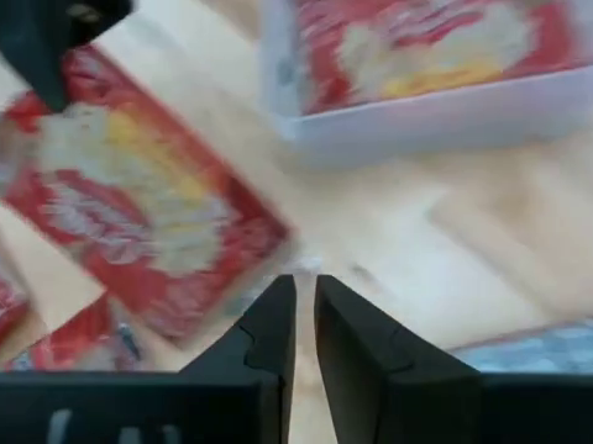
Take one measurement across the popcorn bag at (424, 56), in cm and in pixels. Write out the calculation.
True span ≈ 15.3 cm
Edge pixels: (304, 56), (587, 56)
Apparent span = 587 - 304 = 283 px
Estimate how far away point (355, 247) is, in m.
0.243
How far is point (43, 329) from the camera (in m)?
0.285
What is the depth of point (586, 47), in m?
0.214
